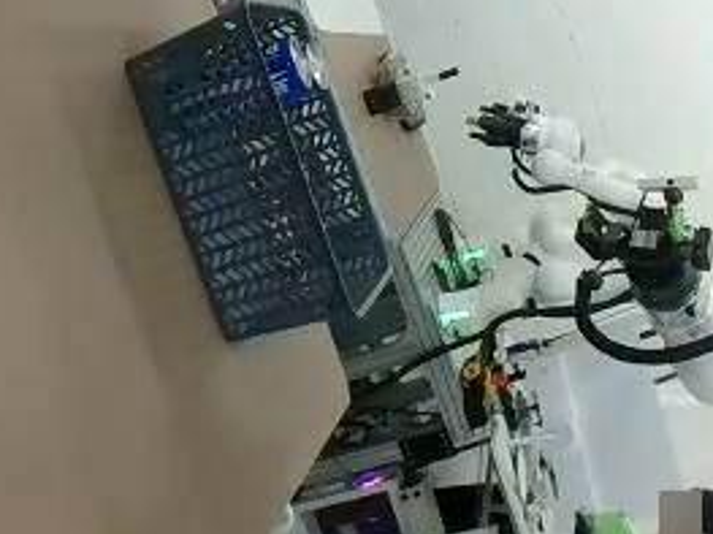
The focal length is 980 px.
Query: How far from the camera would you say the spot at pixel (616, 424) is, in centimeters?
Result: 293.2 cm
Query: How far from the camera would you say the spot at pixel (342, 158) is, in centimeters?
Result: 106.5 cm
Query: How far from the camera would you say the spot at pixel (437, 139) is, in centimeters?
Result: 413.1 cm
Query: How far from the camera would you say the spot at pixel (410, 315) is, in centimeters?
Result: 262.0 cm
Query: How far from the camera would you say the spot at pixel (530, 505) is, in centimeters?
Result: 287.4 cm
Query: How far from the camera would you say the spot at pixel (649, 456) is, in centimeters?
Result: 290.7 cm
